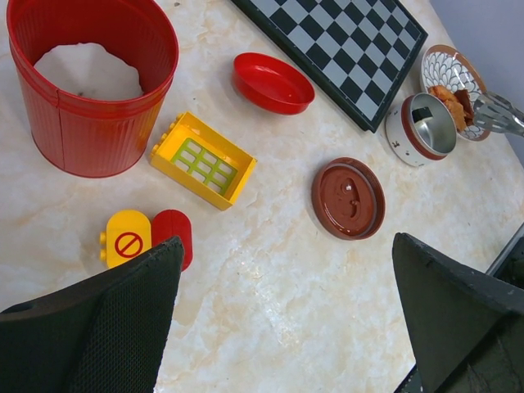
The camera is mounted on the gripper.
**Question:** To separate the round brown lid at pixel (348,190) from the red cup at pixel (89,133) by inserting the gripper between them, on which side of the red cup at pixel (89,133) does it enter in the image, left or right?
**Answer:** right

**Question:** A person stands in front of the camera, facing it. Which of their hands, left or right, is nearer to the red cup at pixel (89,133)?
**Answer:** right

